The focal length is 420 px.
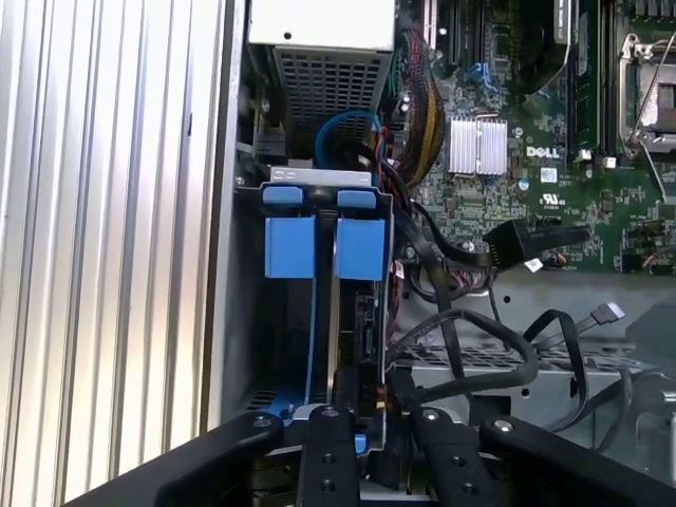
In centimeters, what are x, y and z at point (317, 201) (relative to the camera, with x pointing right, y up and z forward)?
(-1.0, 2.6, 18.8)

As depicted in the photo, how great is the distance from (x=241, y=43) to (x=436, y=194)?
0.191 metres

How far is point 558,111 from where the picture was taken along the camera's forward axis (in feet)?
1.066

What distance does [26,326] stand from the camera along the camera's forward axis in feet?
1.069

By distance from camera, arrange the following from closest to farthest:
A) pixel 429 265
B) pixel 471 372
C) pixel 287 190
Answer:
pixel 287 190
pixel 429 265
pixel 471 372

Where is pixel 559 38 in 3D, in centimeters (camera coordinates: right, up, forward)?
(13.7, 13.7, 25.8)

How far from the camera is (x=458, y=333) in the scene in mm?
328

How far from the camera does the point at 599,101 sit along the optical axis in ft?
0.965

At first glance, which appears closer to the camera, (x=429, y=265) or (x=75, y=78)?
(x=429, y=265)

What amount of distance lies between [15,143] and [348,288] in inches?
12.63

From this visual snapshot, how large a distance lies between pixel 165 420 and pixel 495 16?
41.4cm

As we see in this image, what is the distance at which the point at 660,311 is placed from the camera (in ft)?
0.866

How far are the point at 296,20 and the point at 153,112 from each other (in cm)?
21.3

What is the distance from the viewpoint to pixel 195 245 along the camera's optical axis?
1.101ft

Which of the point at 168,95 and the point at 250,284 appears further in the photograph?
the point at 168,95

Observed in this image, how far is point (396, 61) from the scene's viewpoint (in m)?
0.283

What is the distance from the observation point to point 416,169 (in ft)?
0.835

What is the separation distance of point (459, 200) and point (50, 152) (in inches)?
12.93

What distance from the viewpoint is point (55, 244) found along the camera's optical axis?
12.98 inches

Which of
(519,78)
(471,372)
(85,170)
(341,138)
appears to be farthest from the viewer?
(85,170)

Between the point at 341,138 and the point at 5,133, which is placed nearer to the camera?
the point at 341,138

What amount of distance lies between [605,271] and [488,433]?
0.281 metres

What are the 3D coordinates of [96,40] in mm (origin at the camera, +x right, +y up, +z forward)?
(-200, 180, 341)
